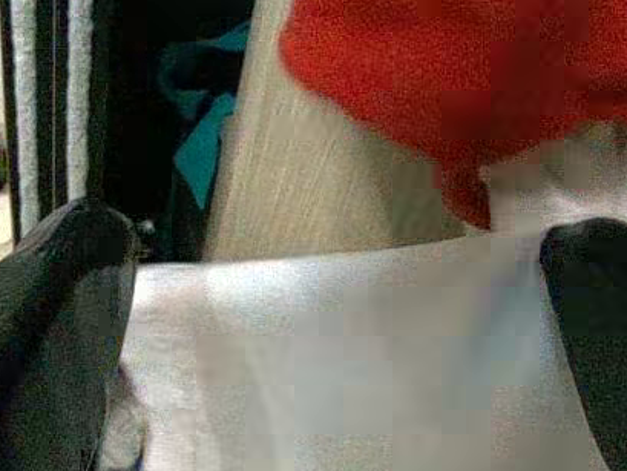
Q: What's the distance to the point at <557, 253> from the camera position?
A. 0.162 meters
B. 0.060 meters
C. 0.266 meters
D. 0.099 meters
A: D
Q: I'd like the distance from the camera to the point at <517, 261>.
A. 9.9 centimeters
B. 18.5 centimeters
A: A
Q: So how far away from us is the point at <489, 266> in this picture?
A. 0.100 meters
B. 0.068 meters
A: A
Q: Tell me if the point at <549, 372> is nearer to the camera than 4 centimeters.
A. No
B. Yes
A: A
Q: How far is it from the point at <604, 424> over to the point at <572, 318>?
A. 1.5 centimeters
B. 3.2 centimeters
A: A
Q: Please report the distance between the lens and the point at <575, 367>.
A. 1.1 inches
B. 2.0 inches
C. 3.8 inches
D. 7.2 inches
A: C
